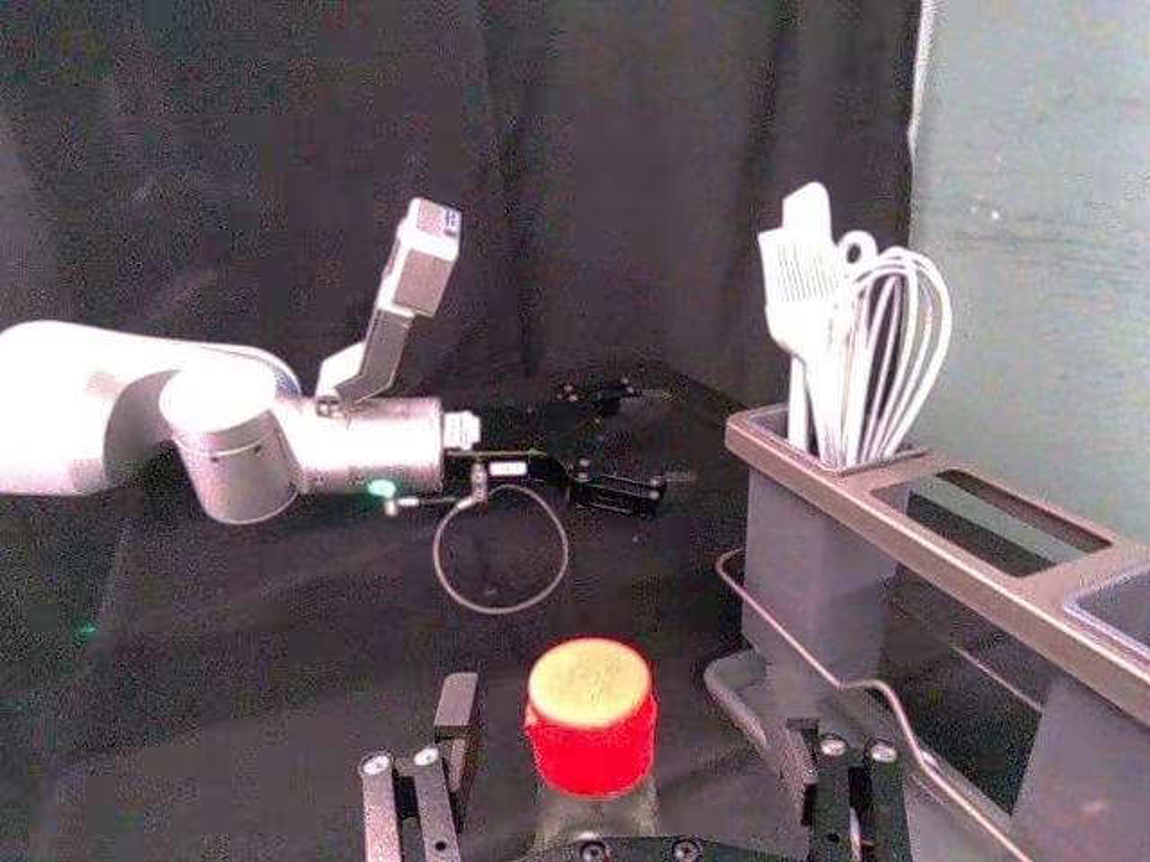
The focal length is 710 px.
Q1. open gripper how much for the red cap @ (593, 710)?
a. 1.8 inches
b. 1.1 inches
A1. b.

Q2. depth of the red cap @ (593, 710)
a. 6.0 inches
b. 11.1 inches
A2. a.

